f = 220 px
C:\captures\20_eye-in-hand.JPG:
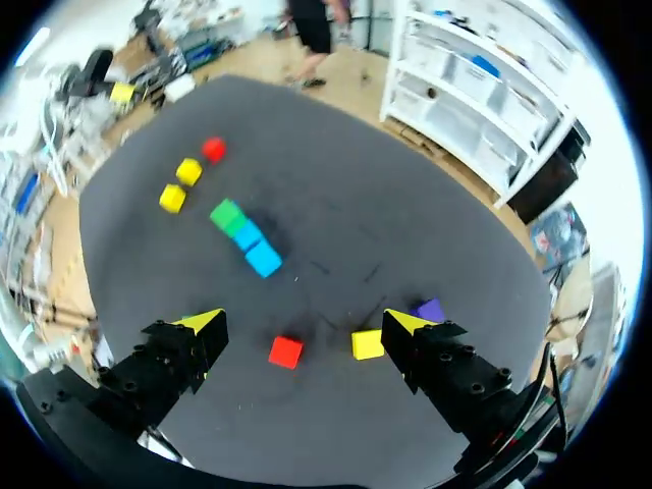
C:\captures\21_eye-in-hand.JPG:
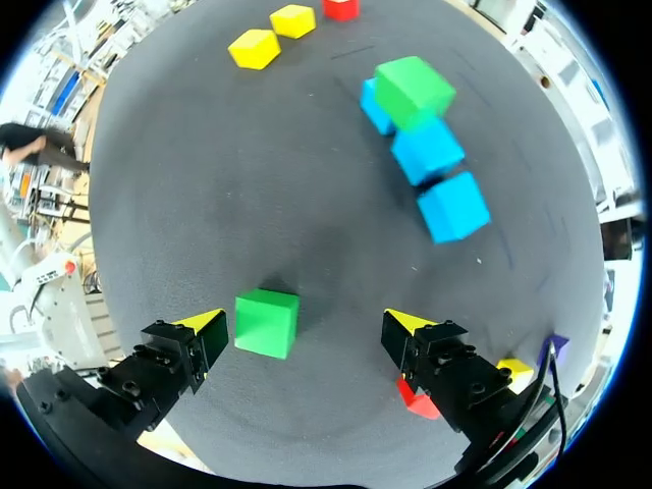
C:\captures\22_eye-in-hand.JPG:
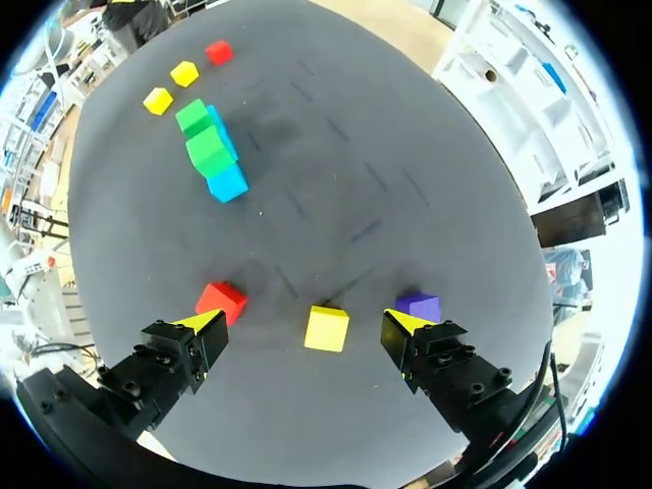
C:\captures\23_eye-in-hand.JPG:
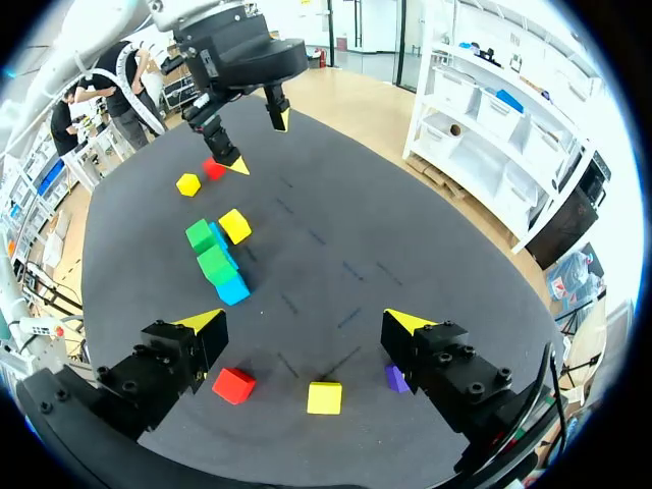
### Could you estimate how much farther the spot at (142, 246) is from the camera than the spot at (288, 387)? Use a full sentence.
The depth gap between the spot at (288, 387) and the farther spot at (142, 246) is 11.2 cm.

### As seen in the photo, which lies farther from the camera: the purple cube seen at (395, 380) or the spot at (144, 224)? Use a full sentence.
Comparing the purple cube seen at (395, 380) with the spot at (144, 224), the object at greater depth is the spot at (144, 224).

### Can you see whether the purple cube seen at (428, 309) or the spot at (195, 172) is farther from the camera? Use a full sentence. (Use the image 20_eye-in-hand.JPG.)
Of the purple cube seen at (428, 309) and the spot at (195, 172), the more distant from the viewpoint is the spot at (195, 172).

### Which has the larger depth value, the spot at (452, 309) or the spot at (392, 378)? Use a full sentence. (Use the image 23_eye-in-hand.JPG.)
Of the spot at (452, 309) and the spot at (392, 378), the more remote from the camera is the spot at (452, 309).

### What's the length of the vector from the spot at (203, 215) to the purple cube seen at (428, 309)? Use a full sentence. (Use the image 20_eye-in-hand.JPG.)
The direct distance between the spot at (203, 215) and the purple cube seen at (428, 309) works out to 35.0 cm.

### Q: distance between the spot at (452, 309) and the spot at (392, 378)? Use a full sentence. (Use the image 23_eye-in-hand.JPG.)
The spot at (392, 378) lies at a distance from the spot at (452, 309) of about 12.0 cm.

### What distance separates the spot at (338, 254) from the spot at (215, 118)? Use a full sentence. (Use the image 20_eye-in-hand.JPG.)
The real-world distance between the spot at (338, 254) and the spot at (215, 118) is approximately 43.4 cm.

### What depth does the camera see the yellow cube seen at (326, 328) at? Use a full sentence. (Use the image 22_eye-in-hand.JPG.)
The camera is separated from the yellow cube seen at (326, 328) by 15.5 cm.

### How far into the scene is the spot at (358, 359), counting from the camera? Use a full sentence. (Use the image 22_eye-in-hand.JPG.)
The camera is separated from the spot at (358, 359) by 17.9 cm.

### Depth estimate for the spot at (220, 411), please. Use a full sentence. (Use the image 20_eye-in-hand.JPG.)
The camera depth at the spot at (220, 411) is 19.8 cm.

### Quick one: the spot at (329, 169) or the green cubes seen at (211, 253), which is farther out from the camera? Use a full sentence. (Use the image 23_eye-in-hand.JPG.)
Ranking the green cubes seen at (211, 253) and the spot at (329, 169) by depth, the farther comes out as the spot at (329, 169).

